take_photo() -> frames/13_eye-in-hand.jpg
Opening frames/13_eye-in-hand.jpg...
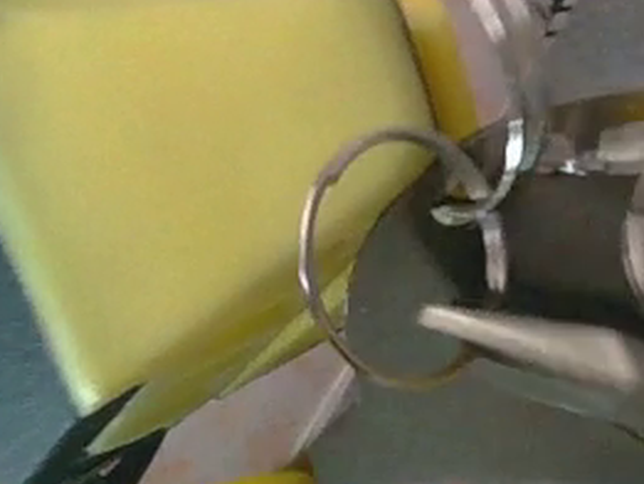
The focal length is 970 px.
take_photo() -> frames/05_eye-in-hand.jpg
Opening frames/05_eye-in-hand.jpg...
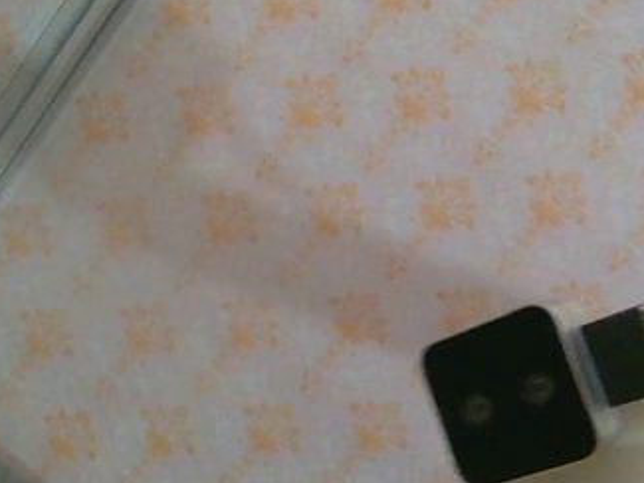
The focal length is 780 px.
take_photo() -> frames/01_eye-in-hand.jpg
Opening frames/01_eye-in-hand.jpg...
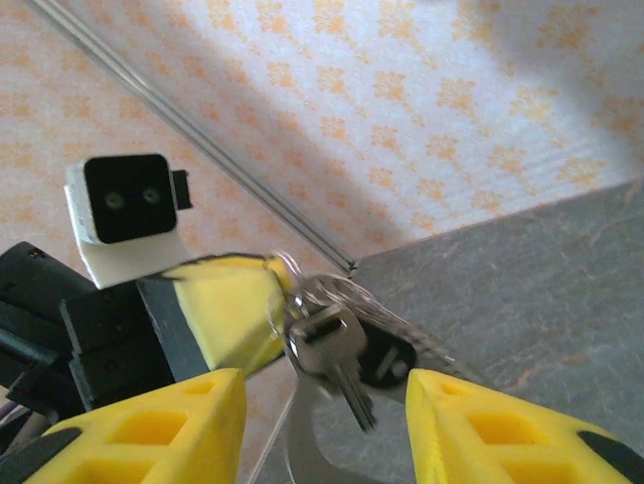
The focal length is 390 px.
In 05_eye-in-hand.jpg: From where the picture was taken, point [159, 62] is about 71.0 cm away.
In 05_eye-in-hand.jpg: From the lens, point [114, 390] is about 71.6 cm away.
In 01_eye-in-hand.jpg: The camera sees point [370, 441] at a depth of 54.5 cm.
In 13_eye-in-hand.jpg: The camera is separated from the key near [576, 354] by 6.9 cm.
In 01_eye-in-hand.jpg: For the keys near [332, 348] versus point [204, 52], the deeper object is point [204, 52].
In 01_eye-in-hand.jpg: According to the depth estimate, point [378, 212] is 80.4 cm from the camera.
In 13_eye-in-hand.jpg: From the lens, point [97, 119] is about 7.7 cm away.
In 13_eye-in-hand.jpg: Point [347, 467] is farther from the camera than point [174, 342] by 60.8 cm.
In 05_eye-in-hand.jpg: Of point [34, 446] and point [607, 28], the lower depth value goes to point [607, 28].
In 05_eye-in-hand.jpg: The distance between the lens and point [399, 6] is 66.7 cm.
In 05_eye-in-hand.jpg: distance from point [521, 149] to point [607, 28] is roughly 11.8 cm
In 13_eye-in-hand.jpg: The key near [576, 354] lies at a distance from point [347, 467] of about 63.7 cm.
